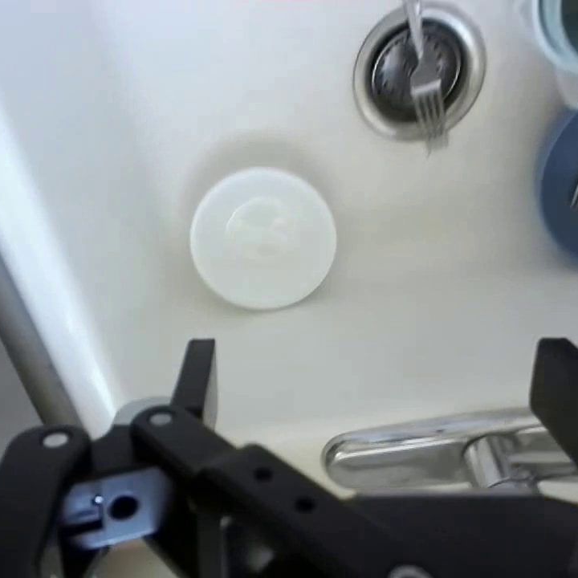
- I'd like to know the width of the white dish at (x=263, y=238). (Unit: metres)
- Something like 0.139 m.
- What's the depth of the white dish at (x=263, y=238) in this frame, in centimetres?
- I'd say 56.9 cm.
